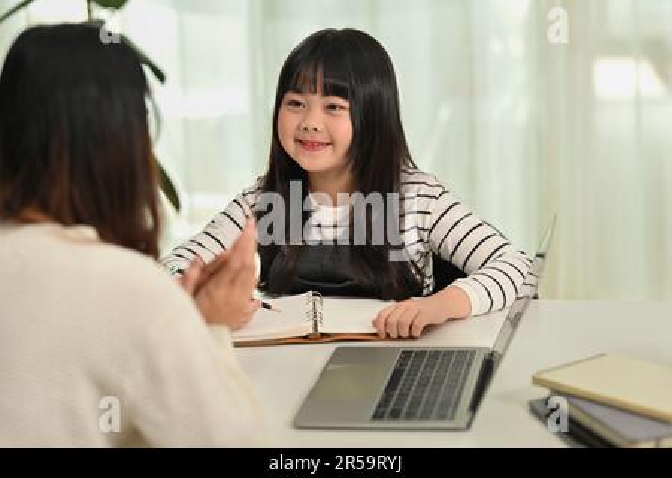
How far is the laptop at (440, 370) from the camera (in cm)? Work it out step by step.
Opposite edges: (294, 426), (540, 278)
True size ≈ 40.1 cm
Size in the image = √((540 - 294)² + (426 - 278)²) = 287 px
Focal length ≈ 1660 px
Distance from the camera = focal length · true size / size in the image = 1660 · 40.1 / 287 = 231.9 cm
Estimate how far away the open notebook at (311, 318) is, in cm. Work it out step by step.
Opposite edges: (231, 334), (375, 328)
True size ≈ 23.0 cm
Size in the image = √((375 - 231)² + (334 - 328)²) = 144 px
Distance from the camera = focal length · true size / size in the image = 1660 · 23.0 / 144 = 265.1 cm
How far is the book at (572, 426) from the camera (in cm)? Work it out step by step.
Opposite edges: (528, 401), (613, 446)
True size ≈ 12.3 cm
Size in the image = √((613 - 528)² + (446 - 401)²) = 96 px
Distance from the camera = focal length · true size / size in the image = 1660 · 12.3 / 96 = 212.7 cm
